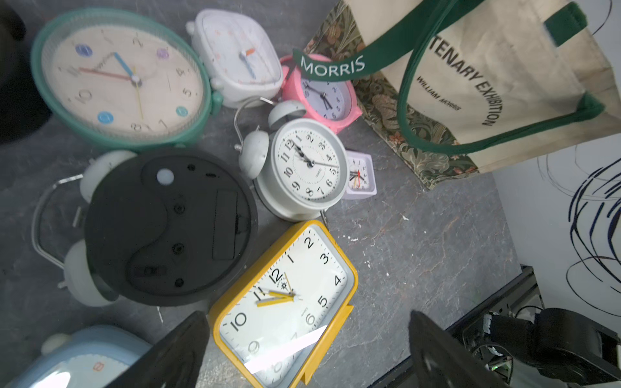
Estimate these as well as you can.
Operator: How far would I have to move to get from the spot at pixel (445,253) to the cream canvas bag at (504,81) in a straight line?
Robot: 29.5cm
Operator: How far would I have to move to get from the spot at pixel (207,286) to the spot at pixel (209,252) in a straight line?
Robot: 2.4cm
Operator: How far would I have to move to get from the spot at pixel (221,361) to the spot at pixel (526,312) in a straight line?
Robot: 67.4cm
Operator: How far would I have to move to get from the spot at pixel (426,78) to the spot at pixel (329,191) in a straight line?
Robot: 17.6cm
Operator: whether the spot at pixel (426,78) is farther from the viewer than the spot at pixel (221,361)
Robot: Yes
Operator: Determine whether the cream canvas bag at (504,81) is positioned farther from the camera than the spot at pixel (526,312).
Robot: No
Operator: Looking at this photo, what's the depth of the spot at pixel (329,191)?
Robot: 26.3cm
